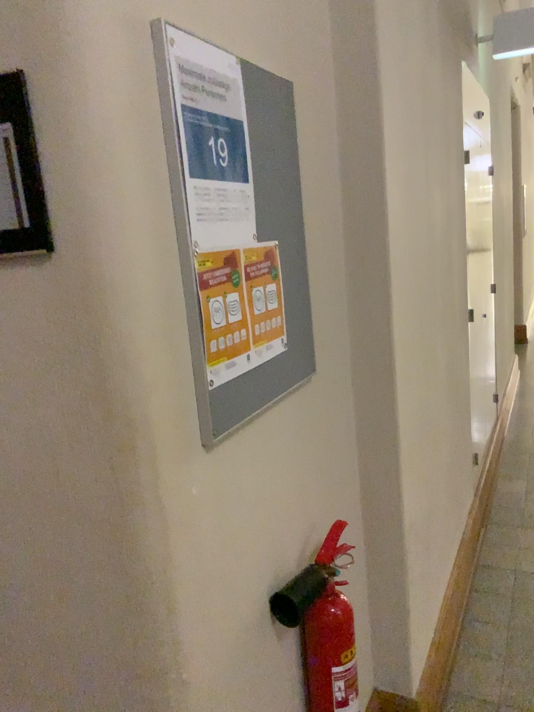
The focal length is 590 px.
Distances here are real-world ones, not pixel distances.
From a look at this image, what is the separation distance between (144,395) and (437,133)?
1.80 m

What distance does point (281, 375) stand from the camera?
1121 mm

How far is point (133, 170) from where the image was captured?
2.48ft

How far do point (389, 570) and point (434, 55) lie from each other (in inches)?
68.8

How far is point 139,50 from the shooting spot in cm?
77

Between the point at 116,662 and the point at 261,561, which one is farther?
the point at 261,561

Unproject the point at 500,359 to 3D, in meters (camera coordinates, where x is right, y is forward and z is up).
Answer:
(1.43, 3.58, -0.06)

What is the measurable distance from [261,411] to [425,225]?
121cm

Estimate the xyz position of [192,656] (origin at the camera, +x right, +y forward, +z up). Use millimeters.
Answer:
(-110, 877, -458)

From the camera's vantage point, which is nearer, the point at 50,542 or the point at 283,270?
the point at 50,542

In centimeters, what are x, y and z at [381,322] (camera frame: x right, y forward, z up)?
(29, 150, 7)

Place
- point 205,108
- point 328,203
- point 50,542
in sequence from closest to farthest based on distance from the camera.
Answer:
point 50,542 → point 205,108 → point 328,203

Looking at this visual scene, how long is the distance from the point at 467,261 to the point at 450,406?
158 cm

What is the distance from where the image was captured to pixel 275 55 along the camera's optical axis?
115 cm

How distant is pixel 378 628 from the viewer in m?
1.67

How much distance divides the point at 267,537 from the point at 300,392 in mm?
313

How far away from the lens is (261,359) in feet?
3.44

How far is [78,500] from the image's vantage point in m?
0.80

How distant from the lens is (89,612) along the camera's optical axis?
84 centimetres

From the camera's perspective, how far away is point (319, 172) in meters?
1.34

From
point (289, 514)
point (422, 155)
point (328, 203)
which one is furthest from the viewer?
point (422, 155)

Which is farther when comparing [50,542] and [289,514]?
[289,514]

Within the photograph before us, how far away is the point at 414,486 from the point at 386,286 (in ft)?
1.96
